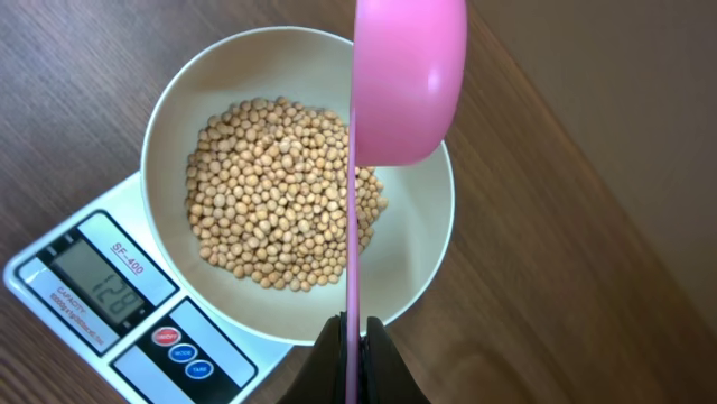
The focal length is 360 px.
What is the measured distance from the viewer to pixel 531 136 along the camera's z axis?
418 millimetres

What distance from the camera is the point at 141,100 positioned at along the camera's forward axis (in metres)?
0.26

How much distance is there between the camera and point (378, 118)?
10.5 centimetres

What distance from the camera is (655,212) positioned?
0.44 meters

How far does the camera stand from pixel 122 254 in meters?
0.22

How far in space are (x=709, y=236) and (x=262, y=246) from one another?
0.50 m

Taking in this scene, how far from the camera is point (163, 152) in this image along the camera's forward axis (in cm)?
17.5

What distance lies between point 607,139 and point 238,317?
44.9cm

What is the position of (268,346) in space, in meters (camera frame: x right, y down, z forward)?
(-0.057, 0.095, 0.238)

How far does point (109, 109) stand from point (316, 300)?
0.19 m

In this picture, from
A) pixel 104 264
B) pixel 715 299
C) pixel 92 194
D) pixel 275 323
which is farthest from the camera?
pixel 715 299

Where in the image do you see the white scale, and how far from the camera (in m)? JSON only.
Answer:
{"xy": [67, 253], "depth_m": 0.208}

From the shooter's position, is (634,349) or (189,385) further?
(634,349)

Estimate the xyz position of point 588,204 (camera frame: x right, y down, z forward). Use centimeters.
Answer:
(28.4, 0.4, 43.8)

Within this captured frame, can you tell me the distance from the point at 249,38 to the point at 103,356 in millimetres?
197

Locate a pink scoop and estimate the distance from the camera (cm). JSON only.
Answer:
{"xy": [409, 79], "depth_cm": 9.9}

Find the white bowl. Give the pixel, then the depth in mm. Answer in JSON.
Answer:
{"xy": [169, 107], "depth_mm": 170}

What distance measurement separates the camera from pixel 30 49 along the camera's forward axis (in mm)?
234

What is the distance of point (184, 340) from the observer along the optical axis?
22.2 cm

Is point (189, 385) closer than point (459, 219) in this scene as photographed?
Yes
